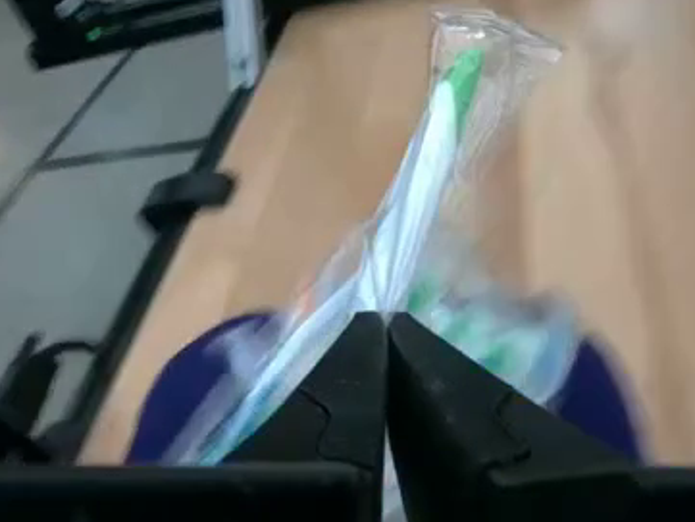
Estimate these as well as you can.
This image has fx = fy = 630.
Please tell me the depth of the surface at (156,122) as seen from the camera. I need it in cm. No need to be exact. 224cm or so.
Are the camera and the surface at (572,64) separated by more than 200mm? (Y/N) Y
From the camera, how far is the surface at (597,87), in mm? 333mm, roughly.
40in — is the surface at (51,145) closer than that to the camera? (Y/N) N
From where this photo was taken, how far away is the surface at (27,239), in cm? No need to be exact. 192cm from the camera.
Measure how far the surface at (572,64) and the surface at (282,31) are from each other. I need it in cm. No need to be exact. Roughly 25cm in a straight line.
